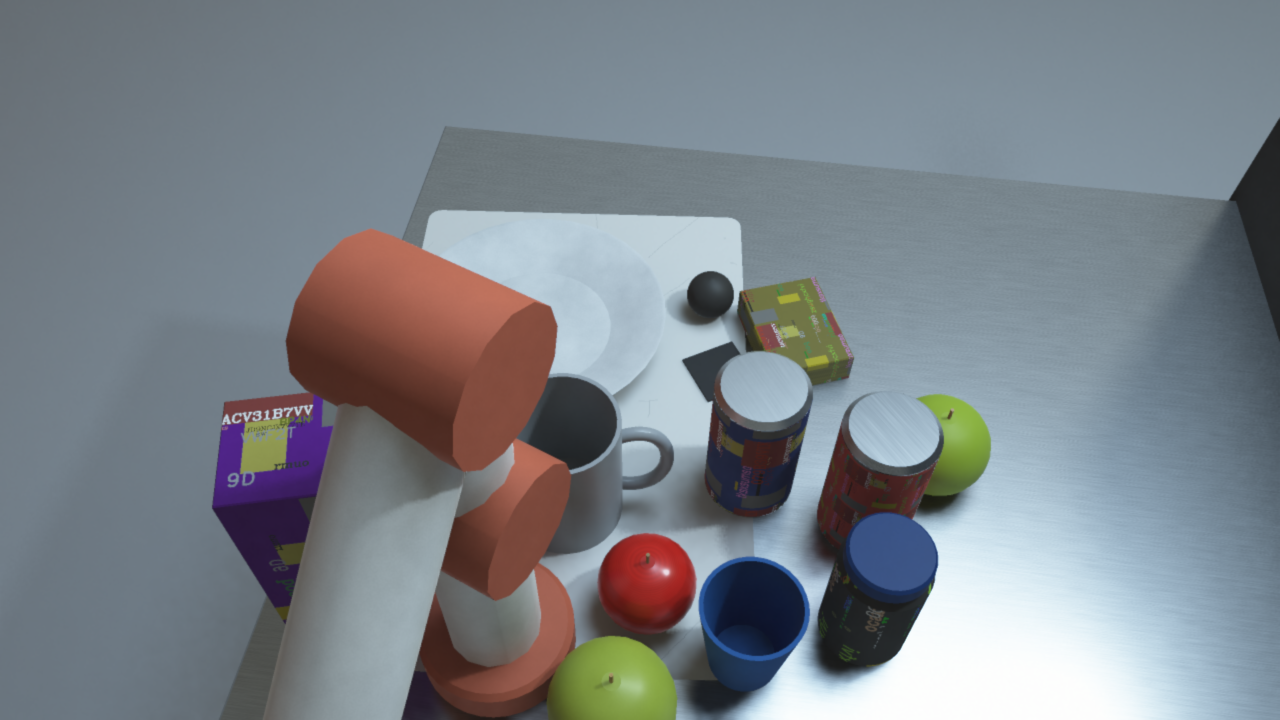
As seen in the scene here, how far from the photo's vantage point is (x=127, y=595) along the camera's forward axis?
142.7 centimetres

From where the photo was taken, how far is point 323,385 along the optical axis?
1.438 feet

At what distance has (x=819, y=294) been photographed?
0.87 meters

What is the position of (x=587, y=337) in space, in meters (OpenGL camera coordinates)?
(-0.044, 0.019, -0.870)

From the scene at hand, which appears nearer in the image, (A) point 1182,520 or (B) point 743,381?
(B) point 743,381

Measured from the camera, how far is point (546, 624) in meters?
0.68

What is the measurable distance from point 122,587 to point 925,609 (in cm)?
116.0

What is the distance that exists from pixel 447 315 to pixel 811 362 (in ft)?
1.51

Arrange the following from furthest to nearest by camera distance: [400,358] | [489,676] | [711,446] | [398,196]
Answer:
[398,196] → [711,446] → [489,676] → [400,358]

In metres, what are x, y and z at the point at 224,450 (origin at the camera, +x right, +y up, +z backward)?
(-0.228, -0.050, -0.572)

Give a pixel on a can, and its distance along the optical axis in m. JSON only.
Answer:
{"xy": [756, 432], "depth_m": 0.679}

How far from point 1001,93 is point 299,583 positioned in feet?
6.48

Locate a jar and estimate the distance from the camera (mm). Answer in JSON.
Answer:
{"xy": [877, 588], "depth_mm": 618}

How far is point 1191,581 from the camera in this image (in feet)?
2.44

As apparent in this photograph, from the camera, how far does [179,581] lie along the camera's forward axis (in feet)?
4.72

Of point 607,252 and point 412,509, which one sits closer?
point 412,509

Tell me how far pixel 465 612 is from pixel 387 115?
162.8cm

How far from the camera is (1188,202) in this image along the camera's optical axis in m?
0.98

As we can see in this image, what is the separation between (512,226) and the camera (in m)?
0.92
